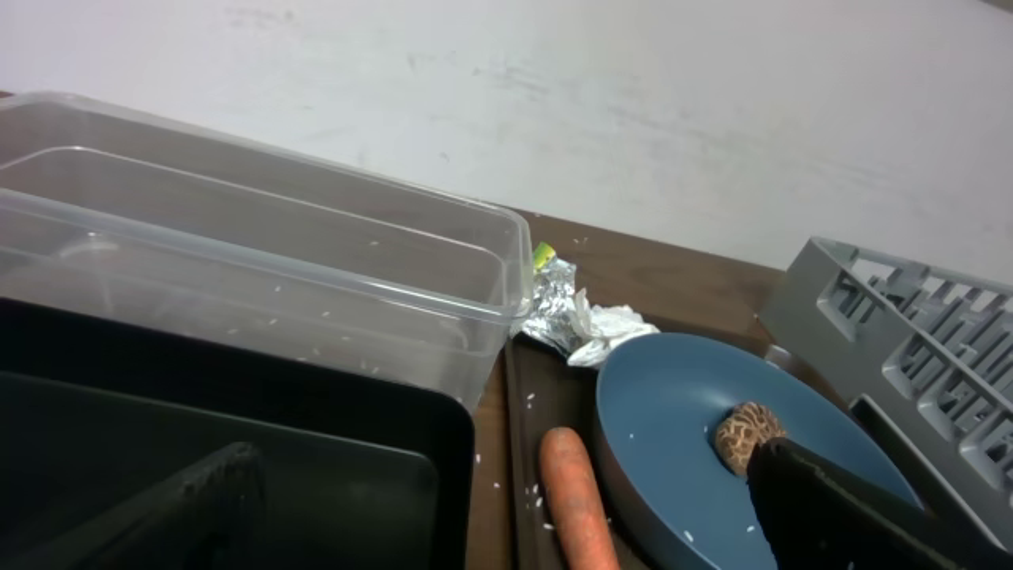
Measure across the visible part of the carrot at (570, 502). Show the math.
Actual size ≈ 2.6 cm
Edge pixels: (551, 508), (599, 495)
Size in pixels = √((599 − 551)² + (508 − 495)²) = 50 px
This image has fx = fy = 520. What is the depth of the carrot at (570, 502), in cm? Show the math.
Depth = focal length × actual size / size in pixels = 520 × 2.6 / 50 = 27.0 cm
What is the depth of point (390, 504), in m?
0.256
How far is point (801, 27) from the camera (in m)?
0.544
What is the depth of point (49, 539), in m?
0.203
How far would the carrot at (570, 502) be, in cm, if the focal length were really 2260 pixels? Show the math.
Depth = focal length × actual size / size in pixels = 2260 × 2.6 / 50 = 117.5 cm
